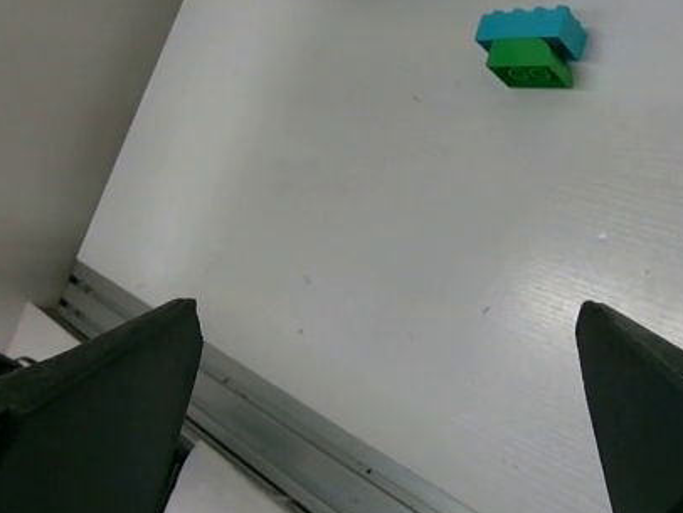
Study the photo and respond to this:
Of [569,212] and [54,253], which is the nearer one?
[569,212]

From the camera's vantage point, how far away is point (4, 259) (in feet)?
2.610

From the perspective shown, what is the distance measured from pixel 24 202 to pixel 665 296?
2.336ft

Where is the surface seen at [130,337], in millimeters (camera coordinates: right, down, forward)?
(-37, 14, 121)

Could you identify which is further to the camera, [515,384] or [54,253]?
[54,253]

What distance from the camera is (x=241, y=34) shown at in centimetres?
68.5

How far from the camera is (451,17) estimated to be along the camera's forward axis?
18.99 inches

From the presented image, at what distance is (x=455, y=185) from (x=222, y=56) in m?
0.365

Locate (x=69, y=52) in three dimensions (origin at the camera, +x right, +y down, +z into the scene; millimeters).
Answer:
(-311, -235, 785)

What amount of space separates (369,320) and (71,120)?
20.52 inches

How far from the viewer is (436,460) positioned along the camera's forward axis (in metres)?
0.395

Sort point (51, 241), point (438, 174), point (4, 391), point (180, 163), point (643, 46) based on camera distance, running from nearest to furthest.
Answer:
point (4, 391), point (643, 46), point (438, 174), point (180, 163), point (51, 241)

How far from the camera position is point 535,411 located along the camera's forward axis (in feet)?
1.175

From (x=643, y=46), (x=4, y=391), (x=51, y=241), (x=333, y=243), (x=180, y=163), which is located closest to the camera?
(x=4, y=391)

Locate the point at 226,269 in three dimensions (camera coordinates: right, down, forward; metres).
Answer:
(-0.099, 0.011, 0.592)

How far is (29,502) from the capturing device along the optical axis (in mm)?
90

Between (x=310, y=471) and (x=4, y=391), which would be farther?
(x=310, y=471)

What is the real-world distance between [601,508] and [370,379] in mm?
172

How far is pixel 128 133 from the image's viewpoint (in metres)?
0.800

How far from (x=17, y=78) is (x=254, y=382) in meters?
0.472

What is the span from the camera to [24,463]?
8.8 centimetres

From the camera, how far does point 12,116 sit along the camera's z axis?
2.509 feet

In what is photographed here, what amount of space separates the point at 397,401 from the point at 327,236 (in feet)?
0.483
